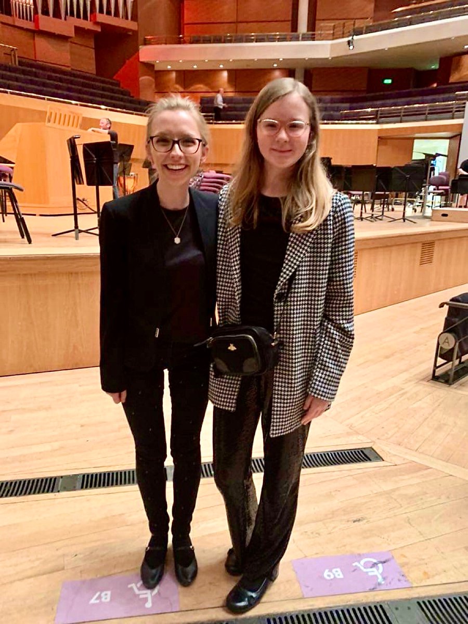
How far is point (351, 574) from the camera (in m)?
1.279
